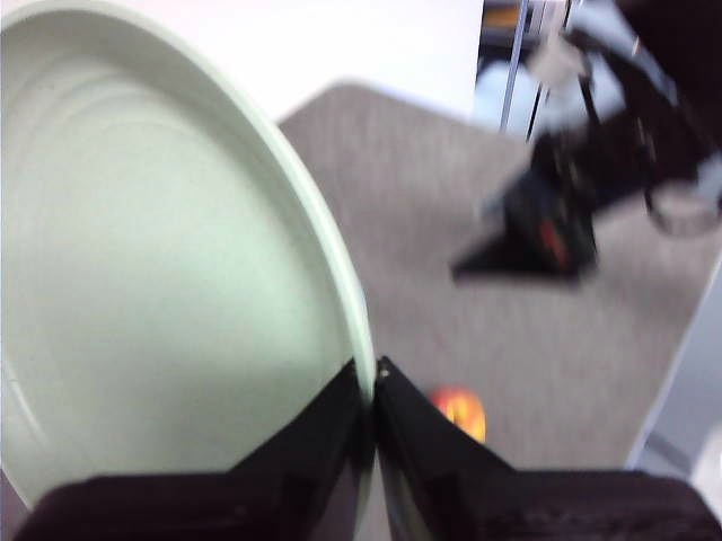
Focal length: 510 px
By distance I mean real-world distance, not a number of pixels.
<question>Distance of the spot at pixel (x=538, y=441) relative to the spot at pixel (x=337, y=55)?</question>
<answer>33.9 inches</answer>
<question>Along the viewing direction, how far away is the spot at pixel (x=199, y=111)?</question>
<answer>5.4 inches</answer>
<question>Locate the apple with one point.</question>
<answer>(x=460, y=411)</answer>
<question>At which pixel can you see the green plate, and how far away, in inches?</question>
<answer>(x=147, y=282), 6.5 inches</answer>
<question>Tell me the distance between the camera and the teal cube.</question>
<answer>no teal cube in this image</answer>
